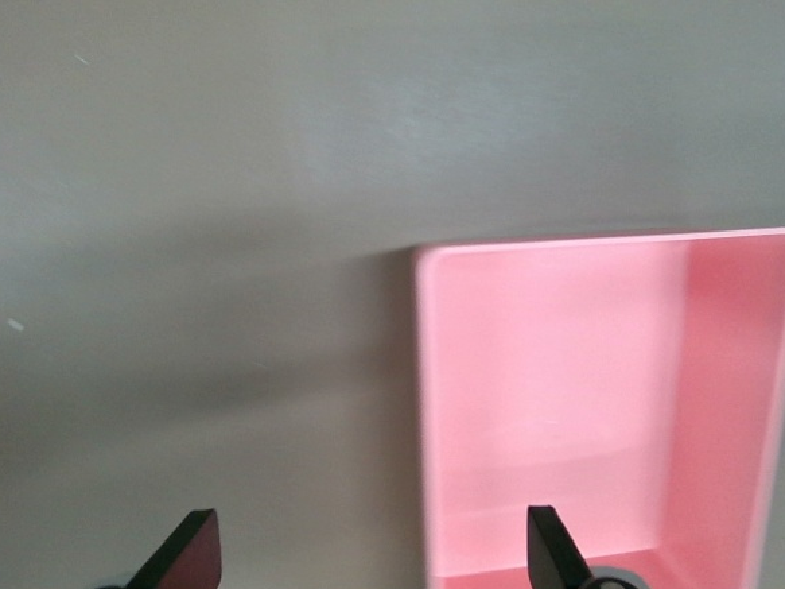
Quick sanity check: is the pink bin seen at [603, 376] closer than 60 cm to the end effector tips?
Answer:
Yes
